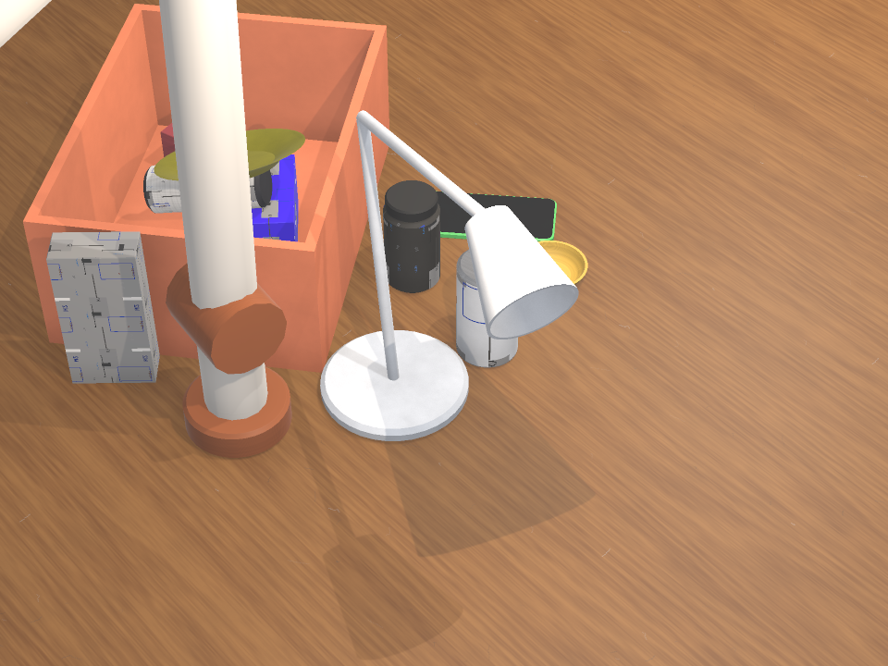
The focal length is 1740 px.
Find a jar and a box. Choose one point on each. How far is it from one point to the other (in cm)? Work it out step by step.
Jar: at (412, 236), depth ≈ 186.4 cm
Box: at (104, 306), depth ≈ 175.2 cm
Offset in the image plane ≈ 31.7 cm
Depth offset = 186.4 - 175.2 = 11.2 cm
Distance = √(offset in the image plane² + depth offset²) = √(31.7² + 11.2²) = 33.6 cm
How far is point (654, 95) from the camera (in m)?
2.194
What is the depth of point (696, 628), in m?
1.600
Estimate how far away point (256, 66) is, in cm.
206.1
